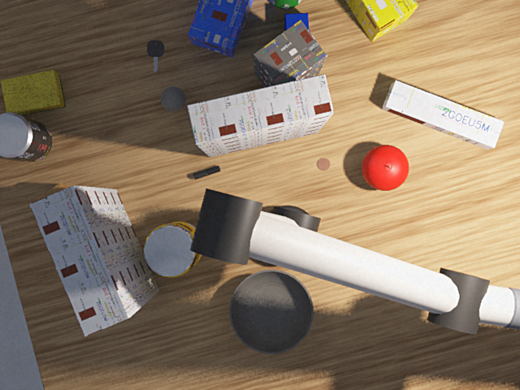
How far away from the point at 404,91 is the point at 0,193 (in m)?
0.66

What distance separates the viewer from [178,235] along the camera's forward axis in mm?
1123

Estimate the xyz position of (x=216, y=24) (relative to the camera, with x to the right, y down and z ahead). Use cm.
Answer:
(-6.6, -26.0, 120.6)

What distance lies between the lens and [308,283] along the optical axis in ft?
4.17

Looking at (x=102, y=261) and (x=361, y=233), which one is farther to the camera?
(x=361, y=233)

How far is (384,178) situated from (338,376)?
33.0cm

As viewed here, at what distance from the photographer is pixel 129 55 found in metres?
1.27

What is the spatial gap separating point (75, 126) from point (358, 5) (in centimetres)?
48.8

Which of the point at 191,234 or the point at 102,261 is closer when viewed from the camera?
the point at 102,261

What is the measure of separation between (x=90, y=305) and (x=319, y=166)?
1.518ft

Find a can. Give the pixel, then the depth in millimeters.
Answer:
[23,138], 1151 millimeters

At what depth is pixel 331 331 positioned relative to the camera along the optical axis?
4.166 ft

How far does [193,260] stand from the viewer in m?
1.14

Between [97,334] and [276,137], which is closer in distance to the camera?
[276,137]

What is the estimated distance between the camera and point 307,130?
117.0 cm

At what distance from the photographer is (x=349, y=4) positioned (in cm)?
126.3

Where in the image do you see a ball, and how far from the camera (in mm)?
(173,99), 1234 mm

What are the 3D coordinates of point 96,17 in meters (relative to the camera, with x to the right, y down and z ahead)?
(-0.264, -0.287, 1.275)

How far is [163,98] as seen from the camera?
48.76 inches
